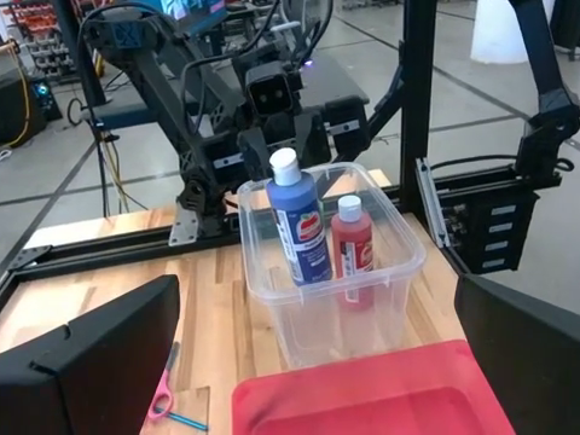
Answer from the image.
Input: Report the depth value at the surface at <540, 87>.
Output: 64.2 cm.
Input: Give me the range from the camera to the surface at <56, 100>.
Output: 440.9 cm.
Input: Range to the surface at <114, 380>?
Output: 7.3 cm.
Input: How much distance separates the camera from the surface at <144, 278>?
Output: 66.1 cm.
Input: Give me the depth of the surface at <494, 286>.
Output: 9.5 cm.
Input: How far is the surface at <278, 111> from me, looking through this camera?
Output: 44.5 cm.
